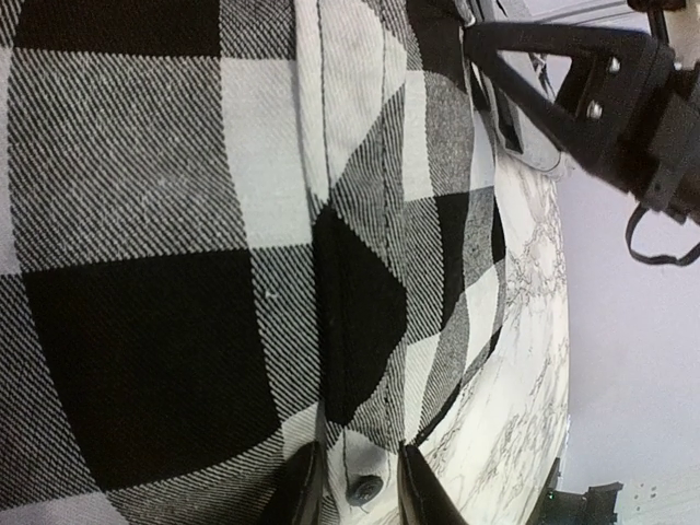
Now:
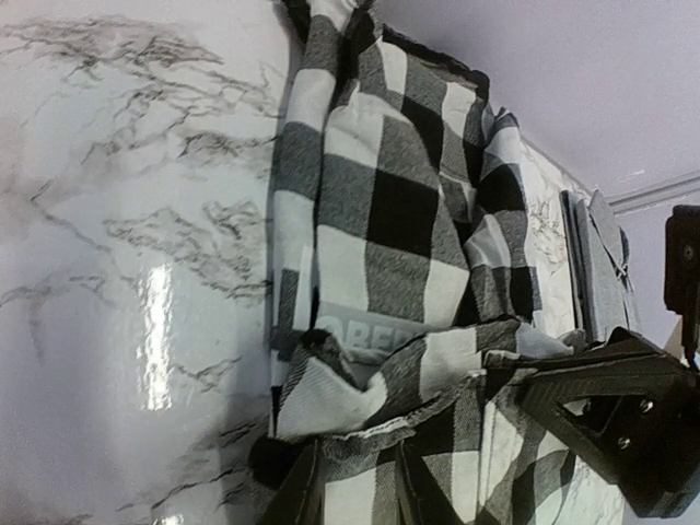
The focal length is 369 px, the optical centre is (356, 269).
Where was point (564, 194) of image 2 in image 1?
out of view
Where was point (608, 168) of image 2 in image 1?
out of view
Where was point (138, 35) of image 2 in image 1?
out of view
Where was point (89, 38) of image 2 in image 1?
out of view
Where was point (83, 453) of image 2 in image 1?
out of view
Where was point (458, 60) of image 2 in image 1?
out of view
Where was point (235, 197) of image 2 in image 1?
out of view
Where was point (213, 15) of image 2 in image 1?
out of view
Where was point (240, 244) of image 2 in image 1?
out of view
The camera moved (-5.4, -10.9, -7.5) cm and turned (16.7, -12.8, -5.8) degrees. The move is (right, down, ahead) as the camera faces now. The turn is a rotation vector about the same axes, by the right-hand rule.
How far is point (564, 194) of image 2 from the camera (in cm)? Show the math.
Same point in image 1: out of view, so can't triangulate
Estimated depth ≈ 39.3 cm
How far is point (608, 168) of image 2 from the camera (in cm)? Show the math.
Same point in image 1: out of view, so can't triangulate
Estimated depth ≈ 47.0 cm
